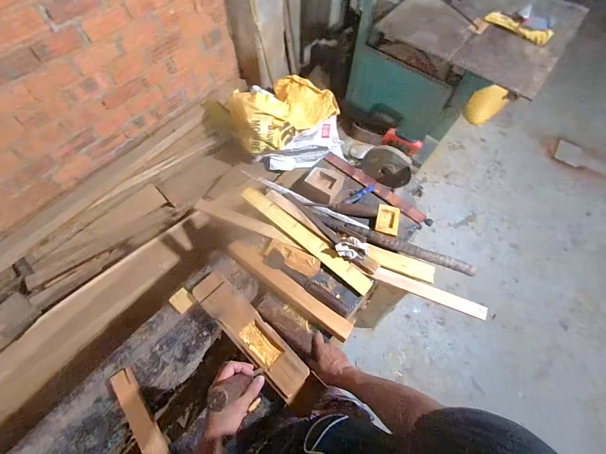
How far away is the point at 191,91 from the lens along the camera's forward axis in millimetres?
1527

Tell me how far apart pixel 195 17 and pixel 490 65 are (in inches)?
51.47

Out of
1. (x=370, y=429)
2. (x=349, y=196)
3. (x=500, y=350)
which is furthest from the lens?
(x=500, y=350)

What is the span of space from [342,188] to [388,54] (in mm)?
1069

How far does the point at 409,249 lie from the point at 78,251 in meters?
1.405

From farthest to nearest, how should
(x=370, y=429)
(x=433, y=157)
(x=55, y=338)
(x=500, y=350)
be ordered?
(x=433, y=157) > (x=500, y=350) > (x=55, y=338) > (x=370, y=429)

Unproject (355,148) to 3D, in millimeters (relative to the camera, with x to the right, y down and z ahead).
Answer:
(320, -479, 1747)

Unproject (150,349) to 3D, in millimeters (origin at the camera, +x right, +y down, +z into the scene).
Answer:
(-389, 312, 729)

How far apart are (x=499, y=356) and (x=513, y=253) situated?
56.1 centimetres

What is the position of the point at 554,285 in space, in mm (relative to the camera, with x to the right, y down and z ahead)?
(1351, 317, 1537)

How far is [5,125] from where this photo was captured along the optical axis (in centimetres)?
103.3

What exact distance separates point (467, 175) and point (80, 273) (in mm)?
2105

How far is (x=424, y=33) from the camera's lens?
1.239 meters

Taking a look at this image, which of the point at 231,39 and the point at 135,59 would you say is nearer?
the point at 135,59

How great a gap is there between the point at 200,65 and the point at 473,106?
162.1 centimetres

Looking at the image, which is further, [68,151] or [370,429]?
[68,151]

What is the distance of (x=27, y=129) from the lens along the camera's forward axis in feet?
3.581

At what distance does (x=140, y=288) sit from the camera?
110.0cm

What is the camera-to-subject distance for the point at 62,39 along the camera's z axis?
100.1 centimetres

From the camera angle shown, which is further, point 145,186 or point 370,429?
point 145,186

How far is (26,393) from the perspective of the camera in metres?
0.973

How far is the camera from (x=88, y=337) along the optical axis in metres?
1.050

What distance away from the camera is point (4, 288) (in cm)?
114.2
